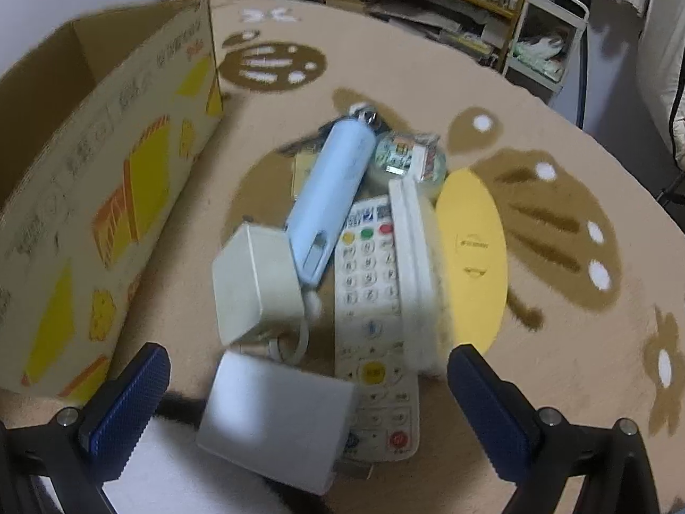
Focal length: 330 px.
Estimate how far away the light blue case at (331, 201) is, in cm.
18.7
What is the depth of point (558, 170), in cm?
23.2
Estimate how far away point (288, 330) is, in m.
0.15
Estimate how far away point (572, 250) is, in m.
0.19
